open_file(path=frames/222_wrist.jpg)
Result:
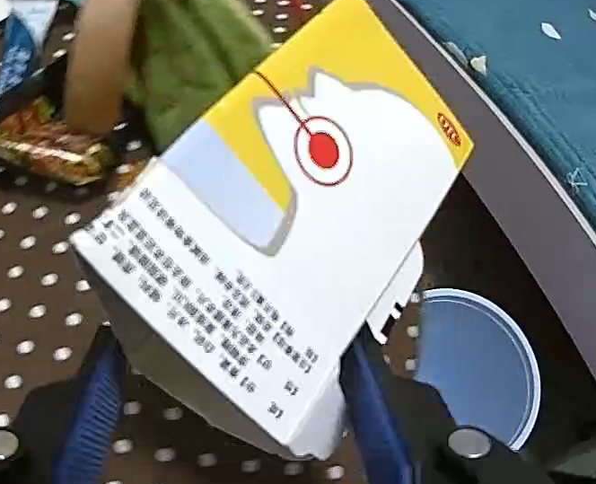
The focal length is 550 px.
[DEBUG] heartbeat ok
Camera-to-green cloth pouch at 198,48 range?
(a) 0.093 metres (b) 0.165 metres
(b) 0.165 metres

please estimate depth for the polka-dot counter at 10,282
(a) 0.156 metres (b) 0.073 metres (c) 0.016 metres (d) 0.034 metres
(a) 0.156 metres

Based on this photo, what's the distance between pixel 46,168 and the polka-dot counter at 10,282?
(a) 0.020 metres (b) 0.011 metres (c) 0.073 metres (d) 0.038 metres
(d) 0.038 metres

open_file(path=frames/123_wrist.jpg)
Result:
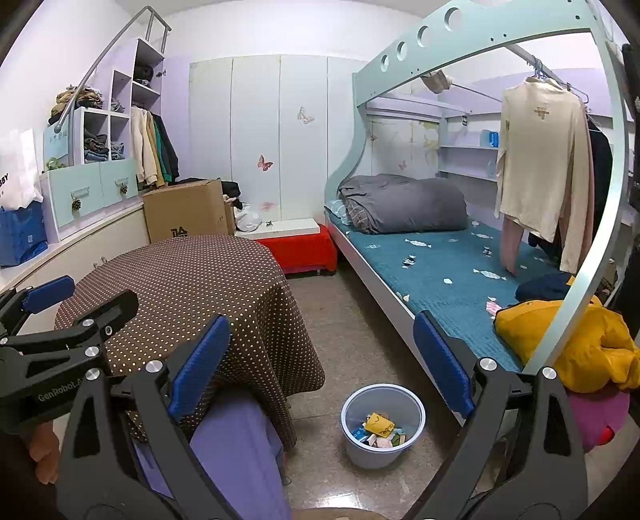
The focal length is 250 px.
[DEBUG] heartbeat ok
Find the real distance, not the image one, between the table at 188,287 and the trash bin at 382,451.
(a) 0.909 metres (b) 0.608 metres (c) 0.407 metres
(b) 0.608 metres

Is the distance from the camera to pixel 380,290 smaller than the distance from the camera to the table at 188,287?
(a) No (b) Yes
(a) No

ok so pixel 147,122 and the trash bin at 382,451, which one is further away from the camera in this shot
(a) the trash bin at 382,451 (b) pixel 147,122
(b) pixel 147,122

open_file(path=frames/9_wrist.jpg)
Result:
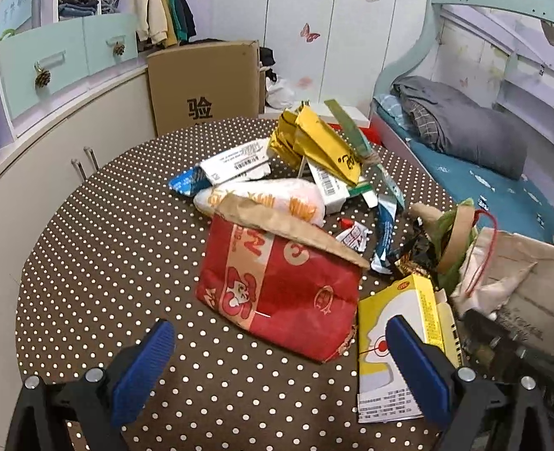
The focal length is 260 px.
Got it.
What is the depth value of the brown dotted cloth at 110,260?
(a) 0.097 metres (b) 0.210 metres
(b) 0.210 metres

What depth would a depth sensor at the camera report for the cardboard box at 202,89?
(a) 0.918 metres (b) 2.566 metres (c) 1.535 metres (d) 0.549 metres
(a) 0.918 metres

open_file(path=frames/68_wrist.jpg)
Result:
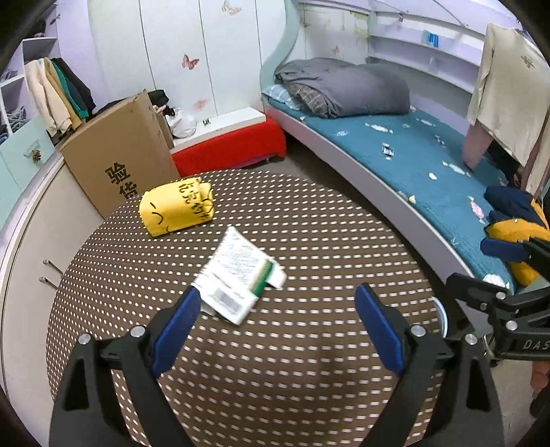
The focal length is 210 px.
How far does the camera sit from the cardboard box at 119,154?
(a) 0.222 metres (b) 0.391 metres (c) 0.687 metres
(c) 0.687 metres

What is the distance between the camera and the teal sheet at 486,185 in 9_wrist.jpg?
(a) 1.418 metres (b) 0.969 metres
(b) 0.969 metres

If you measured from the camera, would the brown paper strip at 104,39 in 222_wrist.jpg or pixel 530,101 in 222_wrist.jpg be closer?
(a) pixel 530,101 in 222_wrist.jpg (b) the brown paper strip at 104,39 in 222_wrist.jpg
(b) the brown paper strip at 104,39 in 222_wrist.jpg

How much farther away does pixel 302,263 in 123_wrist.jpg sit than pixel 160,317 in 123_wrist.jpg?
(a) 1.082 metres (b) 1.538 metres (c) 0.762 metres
(b) 1.538 metres

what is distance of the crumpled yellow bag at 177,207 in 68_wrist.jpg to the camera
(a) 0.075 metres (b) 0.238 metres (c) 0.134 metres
(b) 0.238 metres

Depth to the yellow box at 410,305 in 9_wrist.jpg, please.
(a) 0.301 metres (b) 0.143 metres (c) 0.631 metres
(b) 0.143 metres

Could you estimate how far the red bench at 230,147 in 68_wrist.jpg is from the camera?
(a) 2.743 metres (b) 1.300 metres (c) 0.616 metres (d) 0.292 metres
(b) 1.300 metres

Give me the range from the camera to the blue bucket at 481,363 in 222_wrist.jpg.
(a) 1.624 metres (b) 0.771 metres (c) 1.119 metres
(b) 0.771 metres

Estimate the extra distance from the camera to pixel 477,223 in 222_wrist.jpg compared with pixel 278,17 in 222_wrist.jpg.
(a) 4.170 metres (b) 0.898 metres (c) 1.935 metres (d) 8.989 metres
(b) 0.898 metres

